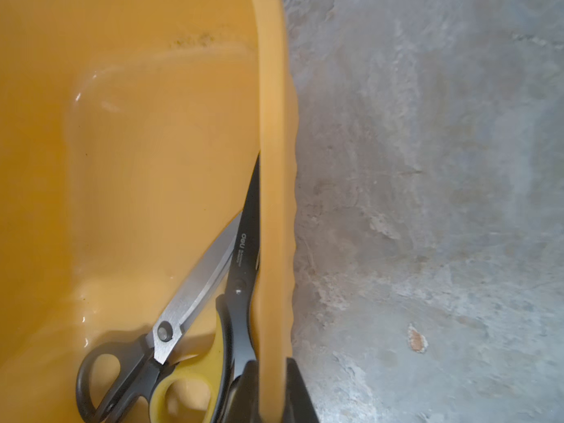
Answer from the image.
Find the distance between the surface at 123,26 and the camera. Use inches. About 5.4 in.
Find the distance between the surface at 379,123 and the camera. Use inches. About 5.3 in.
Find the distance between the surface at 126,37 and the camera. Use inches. About 5.7 in.
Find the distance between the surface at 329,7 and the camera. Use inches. About 5.5 in.
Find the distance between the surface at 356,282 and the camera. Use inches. About 5.5 in.
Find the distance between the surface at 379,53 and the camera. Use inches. About 5.2 in.
